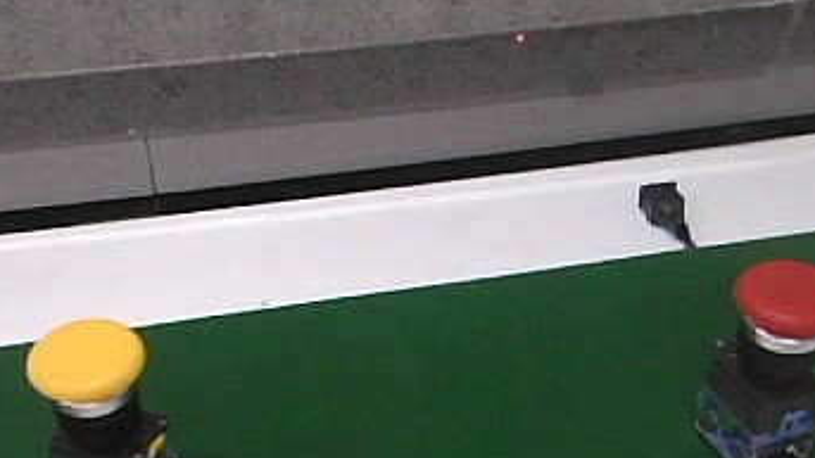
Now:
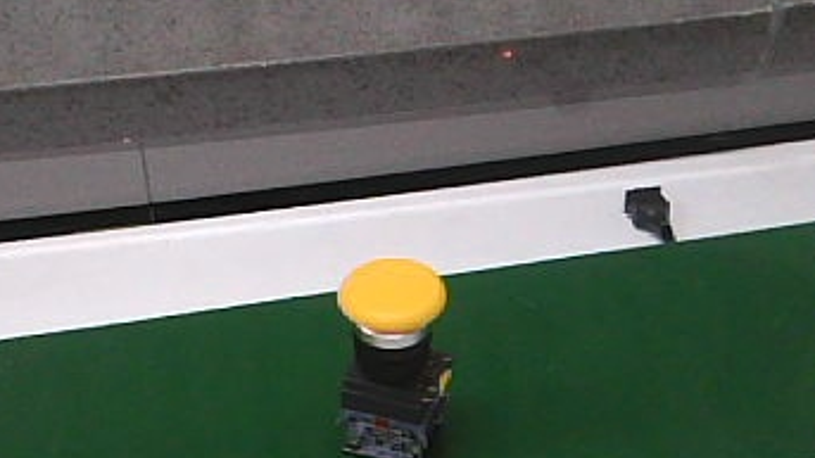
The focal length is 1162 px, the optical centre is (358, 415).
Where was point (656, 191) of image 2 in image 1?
[671, 186]
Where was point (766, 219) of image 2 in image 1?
[782, 215]
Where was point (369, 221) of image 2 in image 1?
[378, 214]
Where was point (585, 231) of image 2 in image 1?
[598, 228]
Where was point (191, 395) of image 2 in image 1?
[198, 405]
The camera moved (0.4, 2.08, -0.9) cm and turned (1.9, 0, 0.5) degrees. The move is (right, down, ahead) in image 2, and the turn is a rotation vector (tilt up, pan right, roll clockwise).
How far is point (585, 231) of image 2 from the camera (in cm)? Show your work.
In image 1: (598, 228)
Lens distortion: small
With the camera's turn undone = (598, 228) rotated by (-1.9, 0, -0.5) degrees = (595, 265)
Disparity in y = 265 - 231 = 34 px
Pixels from centre = 265 - 415 = -150 px
Depth = (focal length · move down - pixels from centre · move ahead) / disparity = (1162 · 2.08 - (-150) · (-0.9)) / 34 = (2416.96 - 135) / 34 = 2281.96 / 34 = 67.1 cm
